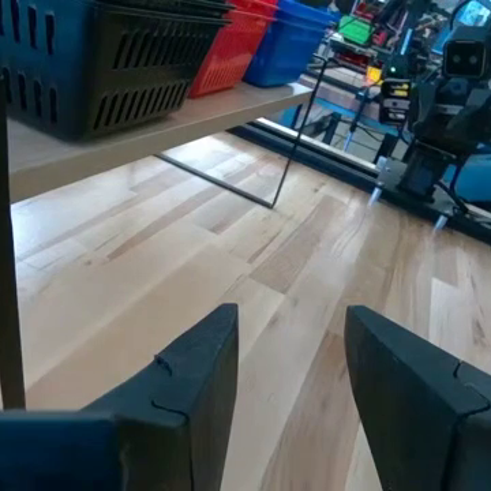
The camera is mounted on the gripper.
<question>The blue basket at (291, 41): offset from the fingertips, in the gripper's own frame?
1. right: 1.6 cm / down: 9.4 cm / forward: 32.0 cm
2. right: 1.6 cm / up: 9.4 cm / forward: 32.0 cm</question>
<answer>2</answer>
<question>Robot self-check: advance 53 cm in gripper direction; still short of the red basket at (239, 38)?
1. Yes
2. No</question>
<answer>2</answer>
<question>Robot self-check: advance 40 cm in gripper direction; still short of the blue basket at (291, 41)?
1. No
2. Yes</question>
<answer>1</answer>
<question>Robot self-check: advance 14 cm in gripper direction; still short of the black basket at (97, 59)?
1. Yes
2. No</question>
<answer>2</answer>
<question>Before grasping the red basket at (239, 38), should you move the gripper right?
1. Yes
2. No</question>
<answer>2</answer>
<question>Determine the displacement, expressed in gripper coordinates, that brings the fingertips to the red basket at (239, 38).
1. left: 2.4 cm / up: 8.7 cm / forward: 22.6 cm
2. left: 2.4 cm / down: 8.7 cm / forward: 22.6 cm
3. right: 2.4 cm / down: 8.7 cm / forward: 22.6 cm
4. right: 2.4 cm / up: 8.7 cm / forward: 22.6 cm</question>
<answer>1</answer>
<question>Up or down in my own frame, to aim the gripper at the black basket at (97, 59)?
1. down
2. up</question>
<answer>2</answer>
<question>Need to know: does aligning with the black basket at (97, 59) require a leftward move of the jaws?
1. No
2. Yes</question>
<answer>2</answer>
